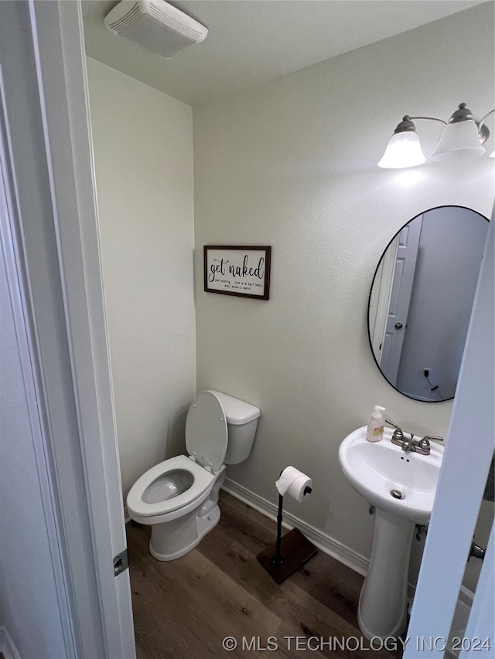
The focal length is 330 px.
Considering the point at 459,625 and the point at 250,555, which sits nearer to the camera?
the point at 459,625

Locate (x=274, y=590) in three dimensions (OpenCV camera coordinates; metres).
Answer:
(0.14, 1.29, 1.60)

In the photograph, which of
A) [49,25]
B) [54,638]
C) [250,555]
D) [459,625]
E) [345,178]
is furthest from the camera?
[250,555]

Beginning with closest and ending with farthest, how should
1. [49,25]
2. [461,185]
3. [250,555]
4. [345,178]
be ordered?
[49,25] → [461,185] → [345,178] → [250,555]

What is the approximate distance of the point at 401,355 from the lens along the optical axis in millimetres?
1448

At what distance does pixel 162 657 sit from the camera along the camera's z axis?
1.33 meters

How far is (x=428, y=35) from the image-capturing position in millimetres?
1203

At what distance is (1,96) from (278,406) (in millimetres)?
1710

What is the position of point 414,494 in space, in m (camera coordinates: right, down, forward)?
(0.68, 0.67, 1.32)

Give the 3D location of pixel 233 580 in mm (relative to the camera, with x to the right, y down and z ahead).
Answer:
(-73, 1275, 1648)

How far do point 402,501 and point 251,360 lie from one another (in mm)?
1049

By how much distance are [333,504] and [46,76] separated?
2.00 m

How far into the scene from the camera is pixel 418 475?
134 cm

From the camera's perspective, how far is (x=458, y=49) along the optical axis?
1.16m

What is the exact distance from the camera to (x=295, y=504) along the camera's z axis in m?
1.92

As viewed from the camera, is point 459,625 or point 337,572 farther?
point 337,572

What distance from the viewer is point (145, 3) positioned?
1.07m

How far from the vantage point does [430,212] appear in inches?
50.8

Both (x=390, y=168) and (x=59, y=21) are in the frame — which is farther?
(x=390, y=168)

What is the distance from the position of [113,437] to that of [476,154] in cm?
138

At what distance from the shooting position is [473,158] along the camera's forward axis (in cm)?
117

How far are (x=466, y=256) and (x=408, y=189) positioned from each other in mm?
351

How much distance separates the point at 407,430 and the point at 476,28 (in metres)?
1.54
